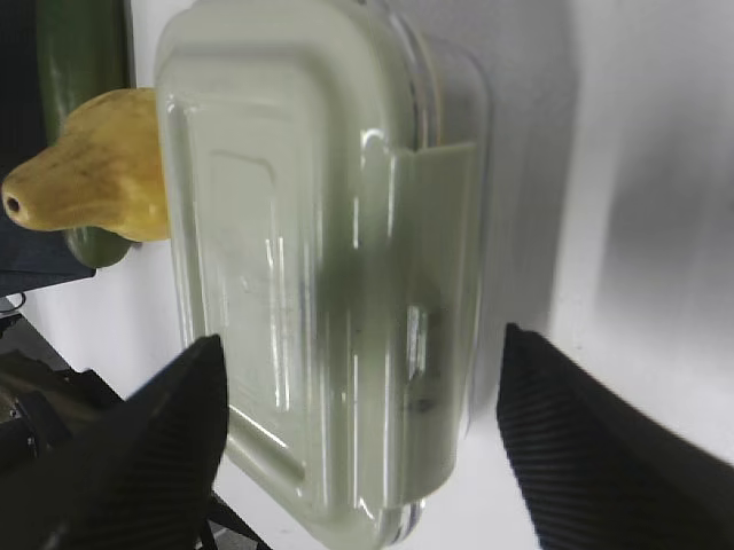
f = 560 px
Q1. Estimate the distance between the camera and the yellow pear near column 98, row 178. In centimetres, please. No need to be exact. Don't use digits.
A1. Twenty-three centimetres.

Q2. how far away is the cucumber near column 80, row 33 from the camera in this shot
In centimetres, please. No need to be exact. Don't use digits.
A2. Thirty centimetres.

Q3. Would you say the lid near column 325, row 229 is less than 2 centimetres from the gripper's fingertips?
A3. No.

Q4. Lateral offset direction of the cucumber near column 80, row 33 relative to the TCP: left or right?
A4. Left.

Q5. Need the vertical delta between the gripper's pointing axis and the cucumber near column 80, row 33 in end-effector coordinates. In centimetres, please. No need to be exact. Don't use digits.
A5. Six centimetres up.

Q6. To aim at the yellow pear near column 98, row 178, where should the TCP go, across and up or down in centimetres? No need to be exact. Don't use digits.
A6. Ten centimetres left, one centimetre up.

